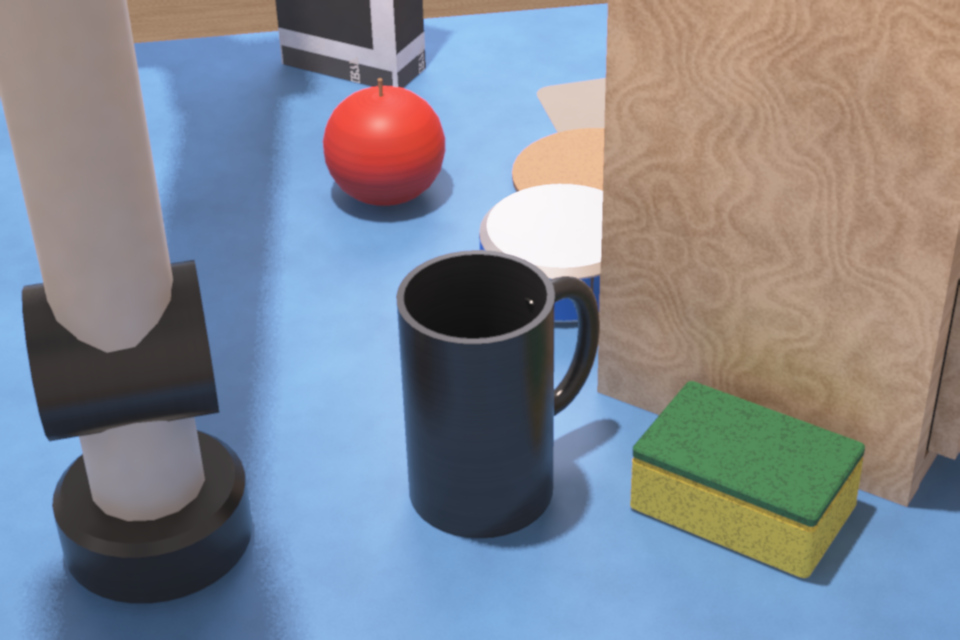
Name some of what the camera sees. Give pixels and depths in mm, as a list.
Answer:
- sponge (746, 477): 684 mm

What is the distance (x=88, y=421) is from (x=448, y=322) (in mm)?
165

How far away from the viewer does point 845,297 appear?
26.70 inches

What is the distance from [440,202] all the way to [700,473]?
295 millimetres

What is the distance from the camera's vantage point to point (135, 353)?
621 mm

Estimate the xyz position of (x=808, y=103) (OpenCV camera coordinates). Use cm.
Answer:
(12.8, -8.4, 63.8)

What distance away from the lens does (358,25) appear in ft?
3.319

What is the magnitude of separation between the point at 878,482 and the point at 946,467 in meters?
0.040

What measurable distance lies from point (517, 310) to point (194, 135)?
1.176 ft

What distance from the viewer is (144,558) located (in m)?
0.663

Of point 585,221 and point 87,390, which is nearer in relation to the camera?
point 87,390

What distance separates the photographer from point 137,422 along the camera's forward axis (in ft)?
2.107

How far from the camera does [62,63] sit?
1.773ft

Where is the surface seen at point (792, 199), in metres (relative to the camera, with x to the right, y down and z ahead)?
(0.127, -0.049, 0.667)

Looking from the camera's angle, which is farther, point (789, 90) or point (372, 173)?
point (372, 173)

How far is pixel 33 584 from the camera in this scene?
0.695 metres

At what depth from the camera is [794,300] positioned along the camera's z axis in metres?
0.693

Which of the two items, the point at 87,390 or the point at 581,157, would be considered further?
the point at 581,157
